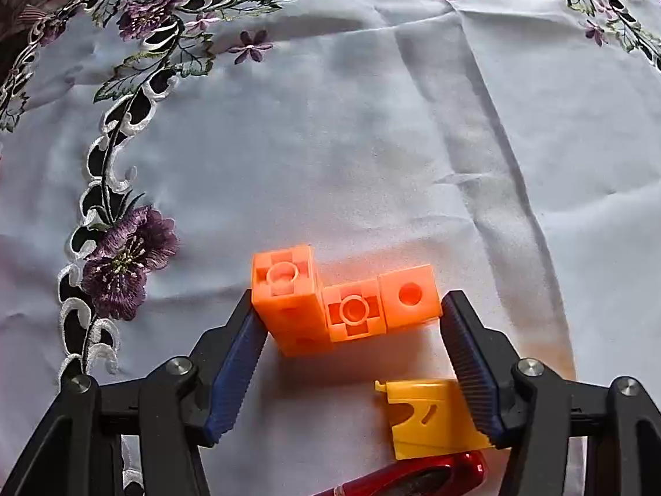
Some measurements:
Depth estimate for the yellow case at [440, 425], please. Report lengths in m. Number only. 0.096
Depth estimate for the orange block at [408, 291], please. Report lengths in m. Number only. 0.115
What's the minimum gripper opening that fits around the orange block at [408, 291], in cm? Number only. 1.9
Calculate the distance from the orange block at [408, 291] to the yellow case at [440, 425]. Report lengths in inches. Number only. 1.9
